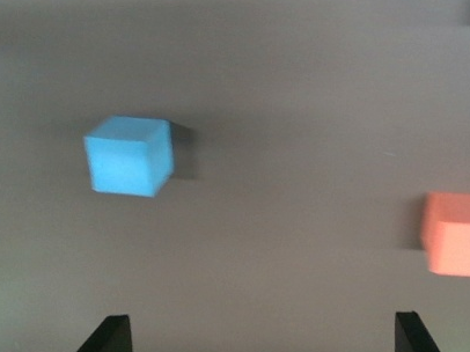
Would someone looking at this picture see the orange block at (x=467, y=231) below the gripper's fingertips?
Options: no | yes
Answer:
no
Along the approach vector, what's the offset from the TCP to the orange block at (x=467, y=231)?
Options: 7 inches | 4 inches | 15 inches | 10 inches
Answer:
10 inches
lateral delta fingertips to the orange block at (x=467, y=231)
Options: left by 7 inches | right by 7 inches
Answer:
right by 7 inches
